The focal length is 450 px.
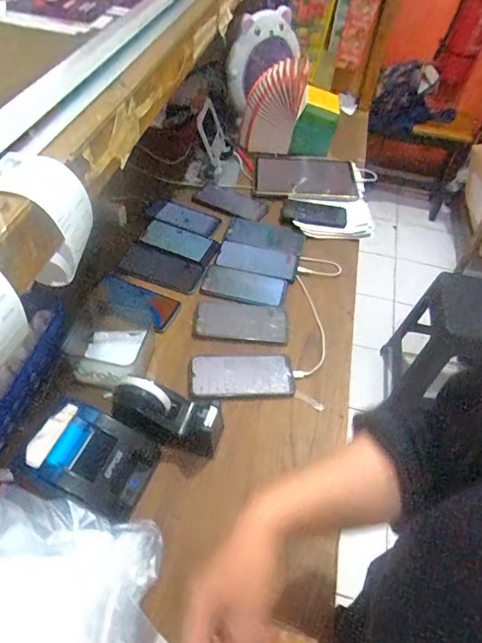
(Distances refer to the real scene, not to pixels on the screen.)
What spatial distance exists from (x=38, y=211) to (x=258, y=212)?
0.69 meters

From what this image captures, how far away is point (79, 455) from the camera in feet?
1.85

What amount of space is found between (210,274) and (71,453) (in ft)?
1.41

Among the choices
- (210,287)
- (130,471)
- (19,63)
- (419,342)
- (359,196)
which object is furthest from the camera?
(419,342)

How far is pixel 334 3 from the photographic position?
134.4 cm

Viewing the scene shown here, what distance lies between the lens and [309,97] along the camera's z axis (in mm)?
1148

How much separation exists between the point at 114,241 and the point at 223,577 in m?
0.70

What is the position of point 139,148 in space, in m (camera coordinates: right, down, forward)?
(-0.247, -0.419, 1.085)

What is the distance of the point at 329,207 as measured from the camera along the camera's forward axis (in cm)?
102.8

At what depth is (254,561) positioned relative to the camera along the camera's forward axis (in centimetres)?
38.1

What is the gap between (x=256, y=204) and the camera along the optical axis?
103.3 centimetres

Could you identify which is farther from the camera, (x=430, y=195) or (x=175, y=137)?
(x=430, y=195)

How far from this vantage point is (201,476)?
24.82 inches

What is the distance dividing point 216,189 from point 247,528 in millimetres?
866

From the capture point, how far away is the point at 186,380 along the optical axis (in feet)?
2.49

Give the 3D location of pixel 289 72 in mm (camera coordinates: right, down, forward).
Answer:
(120, -619, 1112)

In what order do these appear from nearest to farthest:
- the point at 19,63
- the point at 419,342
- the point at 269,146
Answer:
the point at 19,63
the point at 269,146
the point at 419,342

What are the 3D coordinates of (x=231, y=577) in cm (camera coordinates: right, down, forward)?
(-0.8, 21.5, 37.6)

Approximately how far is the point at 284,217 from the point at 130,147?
52.1 cm

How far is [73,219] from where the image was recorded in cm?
41.2

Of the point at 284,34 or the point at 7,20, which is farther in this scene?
the point at 284,34

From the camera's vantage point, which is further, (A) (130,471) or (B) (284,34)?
(B) (284,34)

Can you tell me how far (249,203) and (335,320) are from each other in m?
0.38
